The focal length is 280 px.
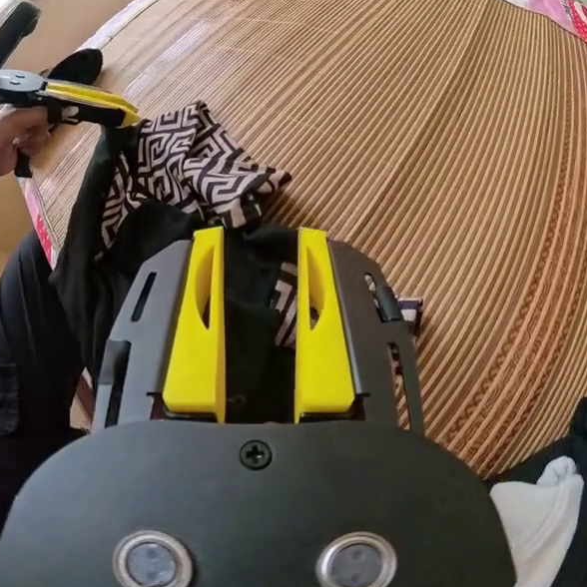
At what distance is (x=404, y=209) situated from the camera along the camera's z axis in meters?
0.238

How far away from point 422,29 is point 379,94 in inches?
6.97

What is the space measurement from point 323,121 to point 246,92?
125 millimetres

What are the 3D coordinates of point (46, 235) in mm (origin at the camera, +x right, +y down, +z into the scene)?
(-400, -77, 335)

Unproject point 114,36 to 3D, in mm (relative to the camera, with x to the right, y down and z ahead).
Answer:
(-520, -742, 478)

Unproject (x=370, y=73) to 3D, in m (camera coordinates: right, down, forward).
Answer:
(0.106, -0.264, 0.271)

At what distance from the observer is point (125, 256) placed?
0.261 m

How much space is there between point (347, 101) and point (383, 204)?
140 millimetres

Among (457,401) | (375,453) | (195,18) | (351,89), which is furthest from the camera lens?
(195,18)

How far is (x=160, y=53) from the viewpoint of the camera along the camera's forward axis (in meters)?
0.383

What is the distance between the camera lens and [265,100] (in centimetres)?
28.9

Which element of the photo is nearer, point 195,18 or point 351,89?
point 351,89

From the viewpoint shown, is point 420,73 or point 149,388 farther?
point 420,73

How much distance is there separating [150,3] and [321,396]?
109.8 cm

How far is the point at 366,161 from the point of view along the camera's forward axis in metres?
0.254

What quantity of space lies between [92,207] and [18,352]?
332 mm

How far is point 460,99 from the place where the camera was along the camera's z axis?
243 mm

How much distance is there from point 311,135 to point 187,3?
645 mm

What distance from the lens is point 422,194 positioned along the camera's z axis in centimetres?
23.6

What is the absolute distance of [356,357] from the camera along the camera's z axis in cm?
7.6

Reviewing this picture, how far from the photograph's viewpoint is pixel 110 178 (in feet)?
0.823

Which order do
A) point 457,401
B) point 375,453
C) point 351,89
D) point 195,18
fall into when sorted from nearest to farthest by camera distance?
point 375,453, point 457,401, point 351,89, point 195,18
